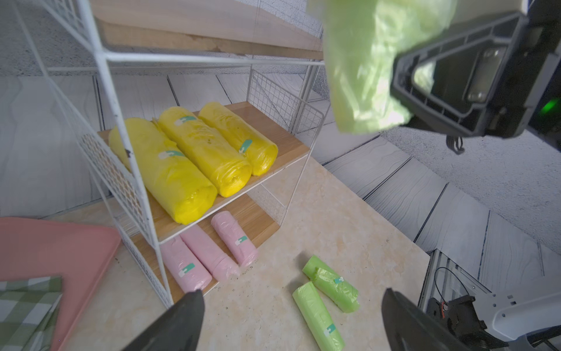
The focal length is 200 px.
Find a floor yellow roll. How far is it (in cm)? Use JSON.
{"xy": [225, 166], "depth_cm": 23.3}
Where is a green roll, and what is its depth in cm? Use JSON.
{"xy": [326, 334], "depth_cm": 37.4}
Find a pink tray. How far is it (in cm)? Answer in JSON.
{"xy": [82, 252], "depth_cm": 37.3}
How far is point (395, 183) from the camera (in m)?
0.716
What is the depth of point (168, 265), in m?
0.366
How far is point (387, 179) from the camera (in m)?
0.727
